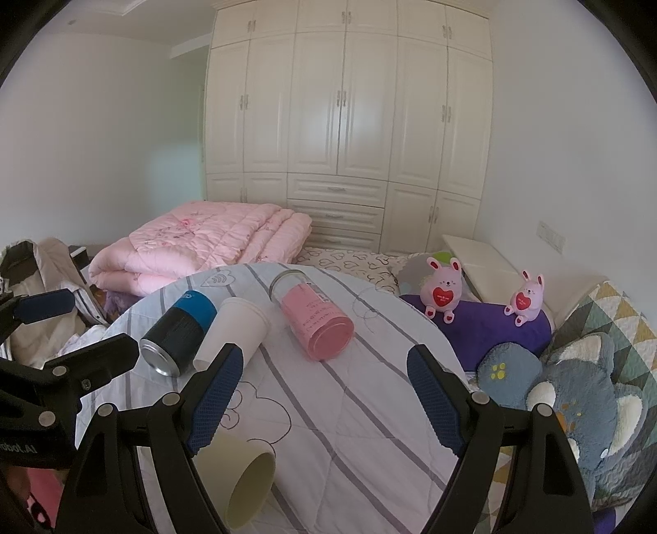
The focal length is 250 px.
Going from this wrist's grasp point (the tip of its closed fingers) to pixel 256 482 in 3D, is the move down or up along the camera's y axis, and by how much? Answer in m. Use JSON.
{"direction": "down", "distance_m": 0.132}

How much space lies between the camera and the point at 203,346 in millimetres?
248

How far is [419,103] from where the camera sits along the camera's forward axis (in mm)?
1420

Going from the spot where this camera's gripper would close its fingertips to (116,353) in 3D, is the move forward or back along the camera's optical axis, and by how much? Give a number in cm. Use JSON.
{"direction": "back", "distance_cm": 4.9}

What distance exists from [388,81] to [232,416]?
2.05 m

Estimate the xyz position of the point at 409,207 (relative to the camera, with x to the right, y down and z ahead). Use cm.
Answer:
(66.2, -57.8, 183.2)

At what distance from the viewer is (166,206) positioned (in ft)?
8.23

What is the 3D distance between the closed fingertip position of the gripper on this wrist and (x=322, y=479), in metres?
0.15

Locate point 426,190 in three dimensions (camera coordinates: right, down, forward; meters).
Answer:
(0.782, -0.697, 1.744)

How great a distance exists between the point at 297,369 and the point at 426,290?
0.47 m

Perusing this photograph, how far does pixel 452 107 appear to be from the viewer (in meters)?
1.37

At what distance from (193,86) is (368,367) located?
12.145 ft

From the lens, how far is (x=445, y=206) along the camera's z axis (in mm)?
1765

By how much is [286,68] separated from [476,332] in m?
2.08

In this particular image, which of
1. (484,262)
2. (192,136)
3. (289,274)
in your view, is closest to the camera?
(289,274)

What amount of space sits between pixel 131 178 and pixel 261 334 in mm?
2748

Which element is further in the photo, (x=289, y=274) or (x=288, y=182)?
(x=288, y=182)

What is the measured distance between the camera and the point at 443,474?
170 mm

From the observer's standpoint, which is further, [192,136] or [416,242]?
[192,136]

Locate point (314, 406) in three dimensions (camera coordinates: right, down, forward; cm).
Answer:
(-1.1, 13.3, 24.8)

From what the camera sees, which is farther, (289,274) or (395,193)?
(395,193)

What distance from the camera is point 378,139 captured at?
162.9cm

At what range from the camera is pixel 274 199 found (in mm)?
1979

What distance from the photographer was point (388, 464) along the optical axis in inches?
7.37

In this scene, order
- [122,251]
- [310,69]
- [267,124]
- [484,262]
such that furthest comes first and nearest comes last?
1. [267,124]
2. [310,69]
3. [484,262]
4. [122,251]

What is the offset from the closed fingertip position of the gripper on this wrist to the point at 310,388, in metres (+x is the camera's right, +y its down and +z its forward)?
(-0.017, 0.085, 0.140)

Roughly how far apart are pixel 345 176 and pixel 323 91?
0.71 metres
